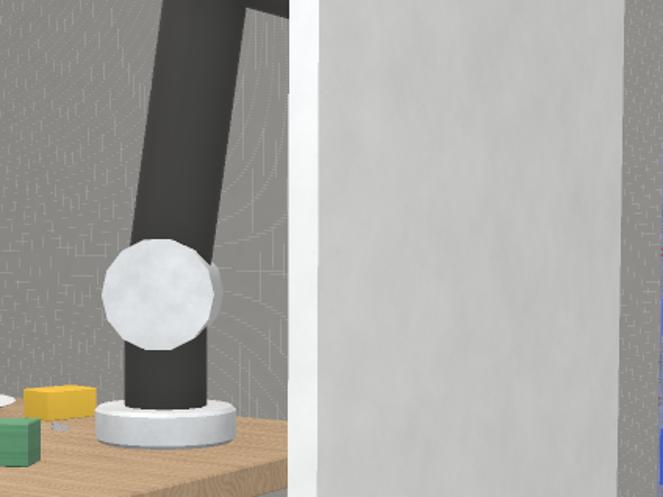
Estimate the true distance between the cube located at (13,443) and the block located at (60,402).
0.325 m
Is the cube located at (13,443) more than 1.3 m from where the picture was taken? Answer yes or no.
No
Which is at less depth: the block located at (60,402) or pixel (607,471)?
Pixel (607,471)
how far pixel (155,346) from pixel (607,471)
0.442 m
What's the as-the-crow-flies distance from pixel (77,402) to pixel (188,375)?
0.251 m
